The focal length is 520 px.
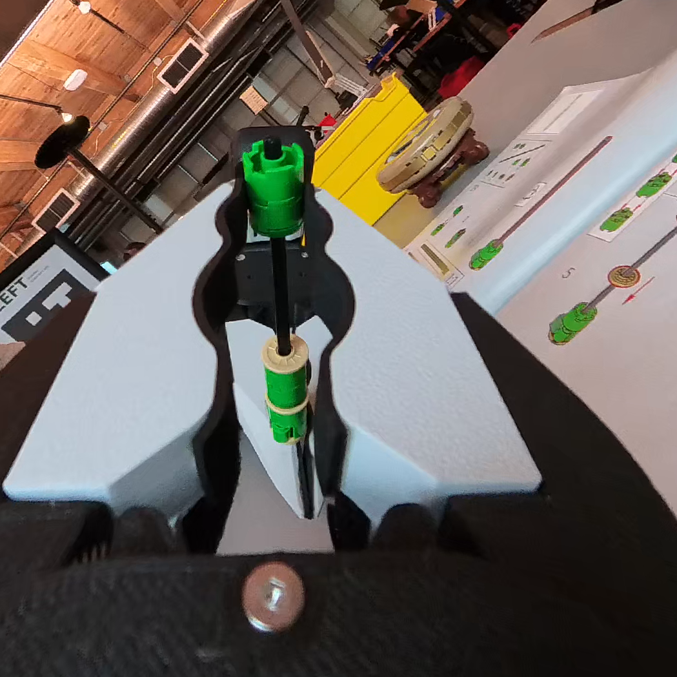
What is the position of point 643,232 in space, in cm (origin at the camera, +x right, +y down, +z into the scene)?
(11.1, -4.2, 20.2)

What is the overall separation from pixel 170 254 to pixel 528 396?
0.07m

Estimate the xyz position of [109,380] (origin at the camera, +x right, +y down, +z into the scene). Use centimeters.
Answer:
(-3.5, 0.5, 7.7)

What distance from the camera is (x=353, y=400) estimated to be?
0.08 metres

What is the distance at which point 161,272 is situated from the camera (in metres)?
0.10

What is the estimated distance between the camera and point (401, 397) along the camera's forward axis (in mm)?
80

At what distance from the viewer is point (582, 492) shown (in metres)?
0.07

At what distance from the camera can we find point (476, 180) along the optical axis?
1.334ft

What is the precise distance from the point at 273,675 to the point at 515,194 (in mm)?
318

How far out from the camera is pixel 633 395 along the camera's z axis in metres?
0.16

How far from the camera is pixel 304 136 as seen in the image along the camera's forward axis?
0.26m

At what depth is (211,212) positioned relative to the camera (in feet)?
0.37

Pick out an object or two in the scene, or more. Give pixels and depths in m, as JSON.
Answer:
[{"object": "green cylinder", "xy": [272, 197], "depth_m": 0.129}]
